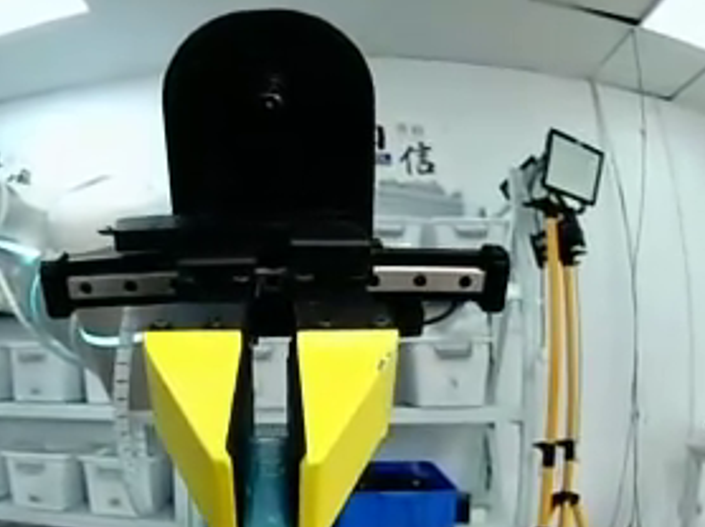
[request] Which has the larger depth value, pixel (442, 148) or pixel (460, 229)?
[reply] pixel (442, 148)
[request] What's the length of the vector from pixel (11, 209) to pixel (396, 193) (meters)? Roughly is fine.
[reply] 2.0
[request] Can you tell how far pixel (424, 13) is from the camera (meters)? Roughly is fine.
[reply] 2.3
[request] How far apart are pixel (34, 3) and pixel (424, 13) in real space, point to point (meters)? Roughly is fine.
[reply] 1.7
